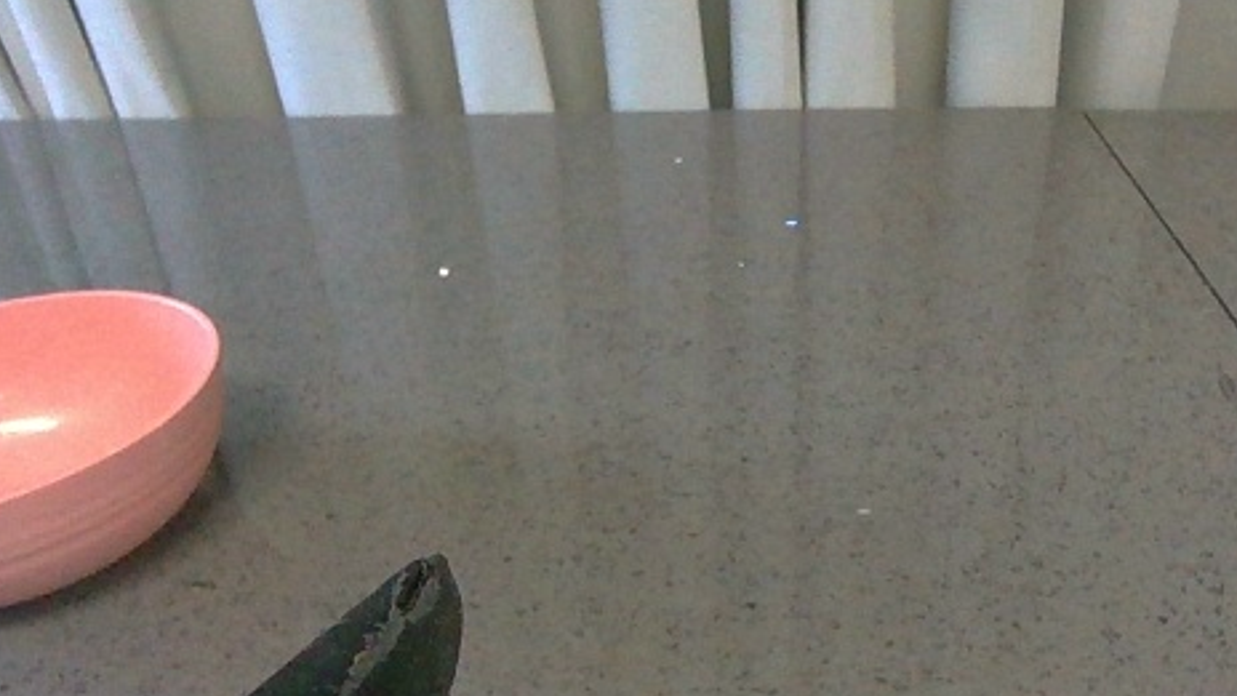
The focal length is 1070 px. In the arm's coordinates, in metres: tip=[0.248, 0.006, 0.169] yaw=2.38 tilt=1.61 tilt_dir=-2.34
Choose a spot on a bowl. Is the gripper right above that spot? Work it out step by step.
Bowl: at (46, 436)
Spot straight below the gripper: below the picture
Error right in the picture: about -0.274 m
Error up in the picture: about 0.243 m
Picture right, in the arm's axes = (cos(yaw), sin(yaw)) = (cos(2.38), sin(2.38)) = (-0.724, 0.690)
Picture up, in the arm's axes = (-sin(yaw), cos(yaw)) = (-0.690, -0.724)
Move = error right * picture right + error up * picture up = -0.274 * (-0.724, 0.690) + 0.243 * (-0.690, -0.724) = (0.031, -0.365) m
Goal = tip + move = (0.248, 0.006) + (0.031, -0.365) = (0.279, -0.359) m
Length of the move = sqrt(0.031^2 + (-0.365)^2) = 0.366 m
Lined up (within 0.02 m)? 0.366 >= 0.02, so no
